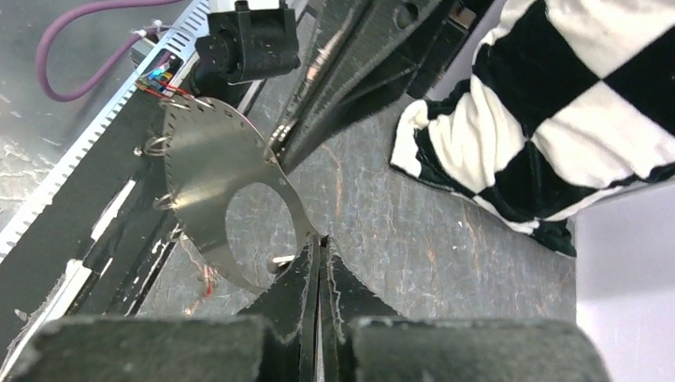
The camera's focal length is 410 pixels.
1. Say whether point column 422, row 287 is located less than 40 centimeters from the camera that shot this.
Options: No | Yes
No
2. Of point column 58, row 76 and point column 624, row 114, which is a longer way from the camera?
Options: point column 624, row 114 | point column 58, row 76
point column 624, row 114
3. need distance point column 564, row 180 to point column 58, row 76
Options: 111.5 centimeters | 37.3 centimeters | 64.5 centimeters
64.5 centimeters
4. Guess how far point column 412, row 298 is from the lens.
Options: 32.5 centimeters | 56.3 centimeters
56.3 centimeters
5. Compute the depth of point column 564, row 180 in camera coordinates.
Options: 128.0 centimeters | 279.7 centimeters | 58.6 centimeters
58.6 centimeters
6. How far is point column 178, row 277 from where the picture was taken?
Options: 75.6 centimeters | 140.6 centimeters | 261.5 centimeters | 40.6 centimeters
40.6 centimeters
7. Find the depth of point column 349, row 247.
Options: 102.2 centimeters | 53.4 centimeters
53.4 centimeters
